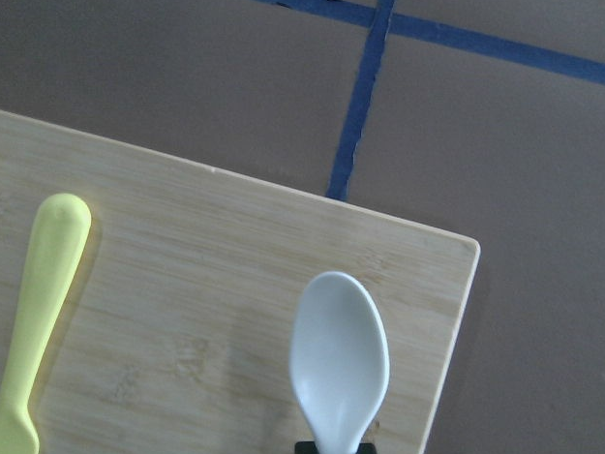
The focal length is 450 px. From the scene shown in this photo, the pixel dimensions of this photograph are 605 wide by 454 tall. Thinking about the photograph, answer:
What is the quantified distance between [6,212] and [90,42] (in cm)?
8.9

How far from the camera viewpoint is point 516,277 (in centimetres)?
20.6

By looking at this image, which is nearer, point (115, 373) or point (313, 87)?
point (115, 373)

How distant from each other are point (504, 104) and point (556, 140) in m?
0.029

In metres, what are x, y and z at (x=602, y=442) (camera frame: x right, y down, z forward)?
(0.136, 0.098, 0.202)

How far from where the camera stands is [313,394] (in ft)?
0.510

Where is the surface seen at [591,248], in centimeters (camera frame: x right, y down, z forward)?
(13.3, 1.0, 20.6)

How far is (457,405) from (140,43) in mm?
224

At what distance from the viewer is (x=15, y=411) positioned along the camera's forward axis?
0.620 feet

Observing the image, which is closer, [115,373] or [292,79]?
[115,373]

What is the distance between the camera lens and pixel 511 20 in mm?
212

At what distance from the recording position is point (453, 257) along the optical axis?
0.627 ft

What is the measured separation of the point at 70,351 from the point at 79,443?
1.55 inches

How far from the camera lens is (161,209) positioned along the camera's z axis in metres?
0.195

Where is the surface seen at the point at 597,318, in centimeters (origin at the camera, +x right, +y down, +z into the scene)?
(13.5, 4.2, 20.4)

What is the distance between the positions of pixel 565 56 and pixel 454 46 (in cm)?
5.2

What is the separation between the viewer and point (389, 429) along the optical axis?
0.620ft

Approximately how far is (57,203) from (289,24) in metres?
0.132

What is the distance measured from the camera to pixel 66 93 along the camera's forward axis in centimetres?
21.4

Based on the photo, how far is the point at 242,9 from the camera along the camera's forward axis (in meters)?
0.215
